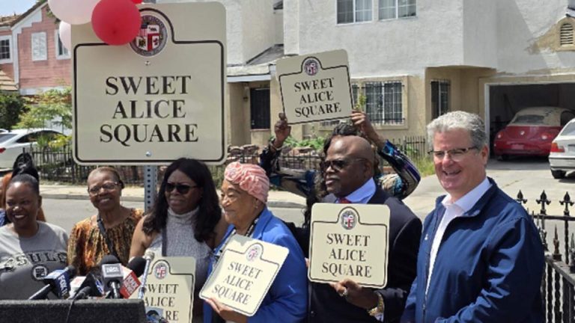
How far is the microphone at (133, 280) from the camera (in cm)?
252.9
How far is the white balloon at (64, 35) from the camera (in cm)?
442.6
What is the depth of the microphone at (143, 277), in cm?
306.5
